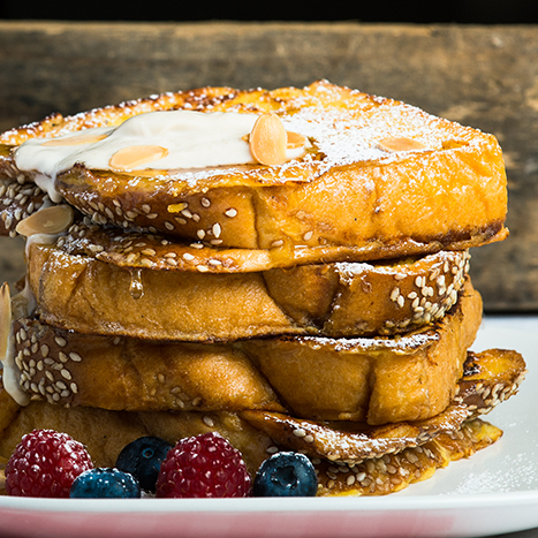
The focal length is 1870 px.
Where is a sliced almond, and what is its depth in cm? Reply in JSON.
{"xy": [2, 320], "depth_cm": 50.5}
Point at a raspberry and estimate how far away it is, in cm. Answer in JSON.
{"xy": [204, 469], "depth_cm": 44.6}
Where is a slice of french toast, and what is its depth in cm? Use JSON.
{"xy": [260, 434], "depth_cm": 47.9}
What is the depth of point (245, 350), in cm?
48.1
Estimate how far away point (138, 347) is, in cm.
48.1
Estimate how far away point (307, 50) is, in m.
0.649
